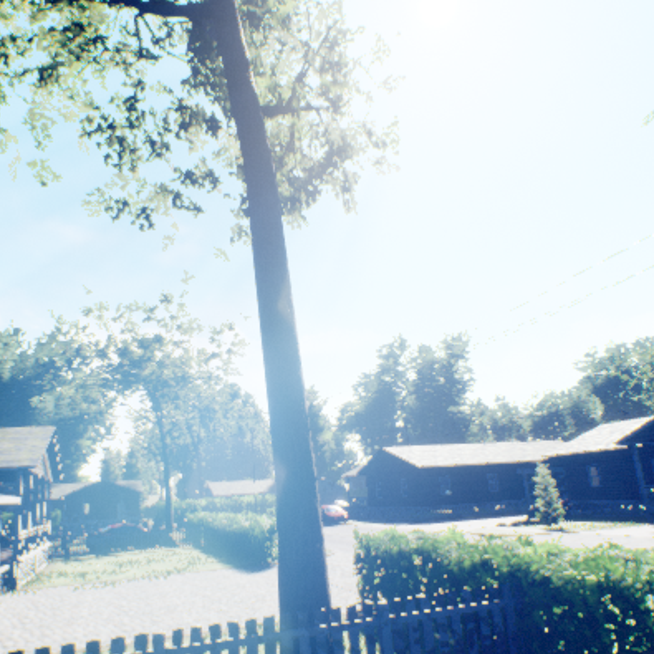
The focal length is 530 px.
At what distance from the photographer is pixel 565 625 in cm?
701

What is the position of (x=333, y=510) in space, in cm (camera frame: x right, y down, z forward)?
(43, 1666, 4616)

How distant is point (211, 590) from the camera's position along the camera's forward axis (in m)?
15.9

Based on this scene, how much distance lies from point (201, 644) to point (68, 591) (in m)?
14.2

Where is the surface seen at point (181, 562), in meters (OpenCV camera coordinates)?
(-7.03, 11.34, 23.82)

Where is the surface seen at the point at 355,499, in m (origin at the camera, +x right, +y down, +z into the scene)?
(2.95, 19.74, 58.63)

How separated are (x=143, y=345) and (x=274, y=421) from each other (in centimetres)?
4124

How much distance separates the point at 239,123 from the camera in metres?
8.94

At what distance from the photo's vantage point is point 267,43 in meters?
17.0

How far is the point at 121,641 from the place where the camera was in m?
5.78

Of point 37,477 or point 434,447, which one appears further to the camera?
point 434,447

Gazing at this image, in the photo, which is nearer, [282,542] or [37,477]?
[282,542]

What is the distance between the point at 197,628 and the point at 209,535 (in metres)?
27.5

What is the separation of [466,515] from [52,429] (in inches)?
1412

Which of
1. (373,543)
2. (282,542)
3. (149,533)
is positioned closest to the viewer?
(282,542)

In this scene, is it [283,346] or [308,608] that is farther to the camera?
[283,346]

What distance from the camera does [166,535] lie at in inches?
1210

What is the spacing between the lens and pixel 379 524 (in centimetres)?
4115

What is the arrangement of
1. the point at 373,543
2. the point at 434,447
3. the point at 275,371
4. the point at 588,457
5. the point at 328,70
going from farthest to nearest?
the point at 434,447
the point at 588,457
the point at 373,543
the point at 328,70
the point at 275,371

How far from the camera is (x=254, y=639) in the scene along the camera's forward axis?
6.30 m

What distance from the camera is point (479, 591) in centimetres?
771

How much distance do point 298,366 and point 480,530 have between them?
26.7m

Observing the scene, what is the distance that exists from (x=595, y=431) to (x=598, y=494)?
6.21 meters
